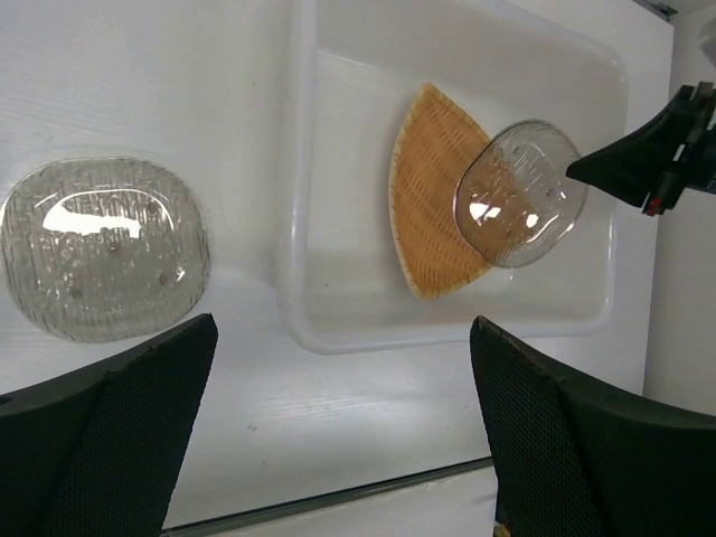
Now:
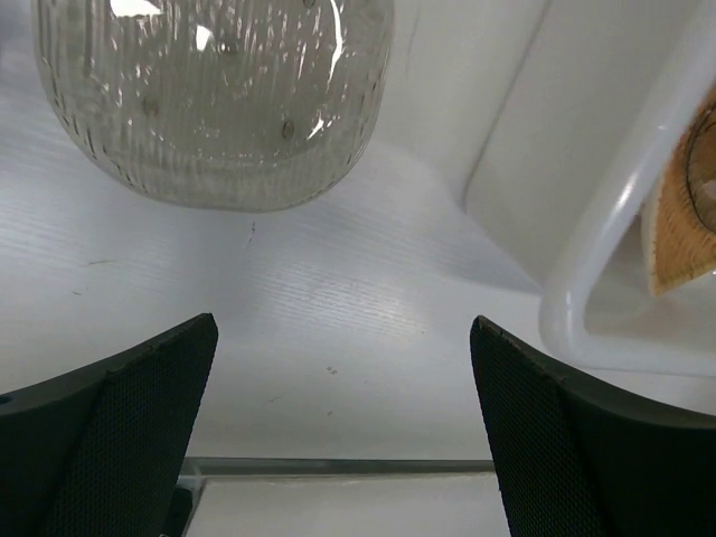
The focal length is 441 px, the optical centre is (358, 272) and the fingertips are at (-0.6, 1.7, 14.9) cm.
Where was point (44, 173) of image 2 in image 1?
[21, 350]
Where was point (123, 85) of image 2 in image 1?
[58, 287]
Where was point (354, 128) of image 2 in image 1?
[201, 265]
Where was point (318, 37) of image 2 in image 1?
[164, 225]
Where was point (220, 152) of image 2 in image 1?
[125, 305]
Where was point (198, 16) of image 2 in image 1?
[92, 239]
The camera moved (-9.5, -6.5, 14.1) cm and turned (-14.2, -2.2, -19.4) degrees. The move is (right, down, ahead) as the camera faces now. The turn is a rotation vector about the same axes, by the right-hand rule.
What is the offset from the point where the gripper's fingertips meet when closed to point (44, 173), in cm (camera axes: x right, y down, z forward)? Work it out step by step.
Match in image 1: (21, 350)
Lens distortion: small
Without the rotation = (21, 350) rotated by (14.2, 2.2, 19.4) degrees = (53, 129)
Parallax in y = 129 − 173 = -44 px
Pixels from centre = 129 − 272 = -143 px
Depth = (focal length × move down − pixels from centre × move ahead) ÷ parallax = (441 × (-6.5) − (-143) × 14.1) ÷ (-44) = (-2866.5 − (-2016.3)) ÷ (-44) = -850.2 ÷ (-44) = 19.3 cm
Right of the camera ≈ -13.9 cm
Down from the camera ≈ -4.4 cm
From the fingertips = (right, down, depth) − fingertips = (-13.9, -4.4, 19.3) − (-0.6, 1.7, 14.9) = (-13.3, -6.1, 4.4) cm
Between the fingers? no
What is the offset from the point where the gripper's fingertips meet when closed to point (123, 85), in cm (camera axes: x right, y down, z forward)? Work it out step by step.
Match in image 1: (58, 287)
Lens distortion: small, but the point shifts too little to triangulate reliably
Depth ≈ 19.2 cm
Right of the camera ≈ -10.3 cm
Down from the camera ≈ -8.3 cm
From the fingertips = (right, down, depth) − fingertips = (-10.3, -8.3, 19.2) − (-0.6, 1.7, 14.9) = (-9.7, -10.0, 4.3) cm
Between the fingers? no
